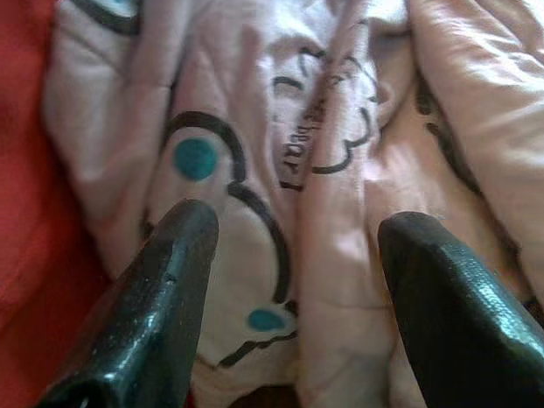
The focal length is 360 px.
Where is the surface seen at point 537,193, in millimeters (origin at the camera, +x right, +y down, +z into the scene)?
(153, -6, 202)

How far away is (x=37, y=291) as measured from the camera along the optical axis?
227 mm

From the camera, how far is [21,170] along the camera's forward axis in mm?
192

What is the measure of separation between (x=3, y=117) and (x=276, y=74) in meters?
0.15

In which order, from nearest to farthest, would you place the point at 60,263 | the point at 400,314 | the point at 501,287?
1. the point at 501,287
2. the point at 400,314
3. the point at 60,263

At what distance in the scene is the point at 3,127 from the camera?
172 millimetres

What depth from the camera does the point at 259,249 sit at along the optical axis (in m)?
0.24

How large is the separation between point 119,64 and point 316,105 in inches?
5.02

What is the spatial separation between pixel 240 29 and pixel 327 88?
0.07 meters

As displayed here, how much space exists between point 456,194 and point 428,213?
0.077 feet

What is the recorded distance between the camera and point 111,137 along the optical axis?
216 millimetres

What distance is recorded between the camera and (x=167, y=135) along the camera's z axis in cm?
22.2

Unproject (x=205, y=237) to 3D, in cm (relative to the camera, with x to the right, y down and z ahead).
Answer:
(-1.7, 0.8, 8.8)

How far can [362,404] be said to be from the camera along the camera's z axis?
0.28m

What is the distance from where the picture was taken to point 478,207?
22.5 cm

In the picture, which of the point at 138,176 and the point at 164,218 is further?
the point at 138,176

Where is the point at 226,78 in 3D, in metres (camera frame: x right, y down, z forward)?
(-0.028, -0.077, 0.217)

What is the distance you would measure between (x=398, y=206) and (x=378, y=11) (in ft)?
0.49

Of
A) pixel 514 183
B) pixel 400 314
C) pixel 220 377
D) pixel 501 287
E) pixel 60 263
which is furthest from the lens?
pixel 220 377

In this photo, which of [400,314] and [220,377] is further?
[220,377]

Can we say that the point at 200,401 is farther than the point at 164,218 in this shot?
Yes

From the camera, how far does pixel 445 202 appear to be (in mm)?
228

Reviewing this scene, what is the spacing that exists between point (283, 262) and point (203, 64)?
0.449 ft
